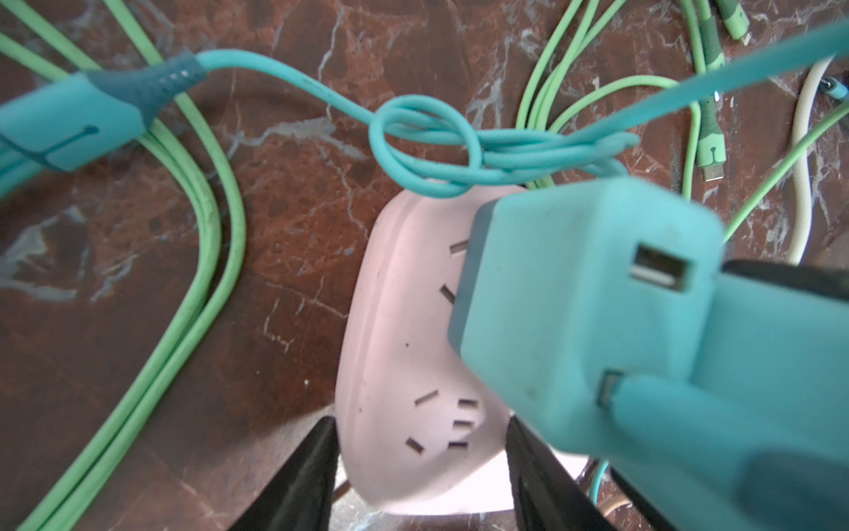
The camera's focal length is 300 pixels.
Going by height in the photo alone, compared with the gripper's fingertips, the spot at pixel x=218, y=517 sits lower.
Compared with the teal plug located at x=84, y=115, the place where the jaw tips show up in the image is lower.
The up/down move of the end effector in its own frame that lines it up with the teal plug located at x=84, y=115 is 86mm up.
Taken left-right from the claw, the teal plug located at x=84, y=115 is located 77mm to the left.
